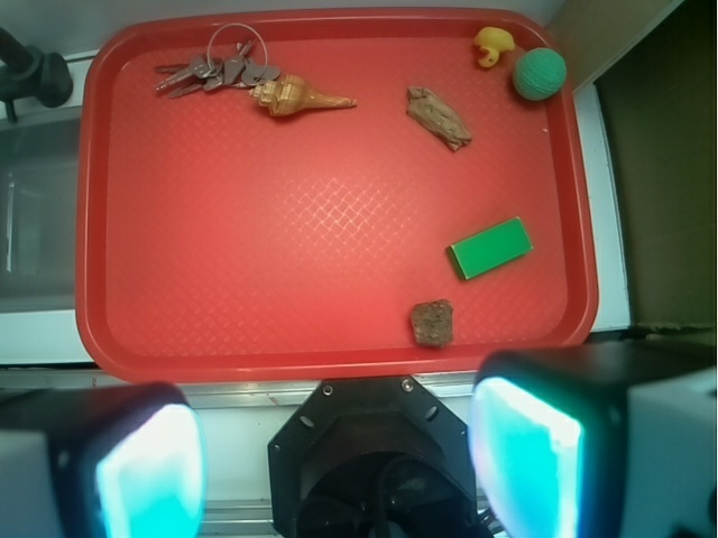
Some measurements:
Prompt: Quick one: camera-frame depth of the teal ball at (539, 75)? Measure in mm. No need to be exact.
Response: Approximately 277 millimeters.

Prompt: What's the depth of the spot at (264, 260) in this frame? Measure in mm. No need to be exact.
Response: Approximately 288 millimeters.

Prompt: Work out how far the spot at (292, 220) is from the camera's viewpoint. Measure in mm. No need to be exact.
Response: Approximately 291 millimeters.

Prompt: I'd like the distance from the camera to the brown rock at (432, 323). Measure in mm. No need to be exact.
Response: Approximately 260 millimeters.

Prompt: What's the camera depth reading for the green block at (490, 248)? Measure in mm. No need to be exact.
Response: Approximately 279 millimeters.

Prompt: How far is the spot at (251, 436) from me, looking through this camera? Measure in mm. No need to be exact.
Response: Approximately 279 millimeters.

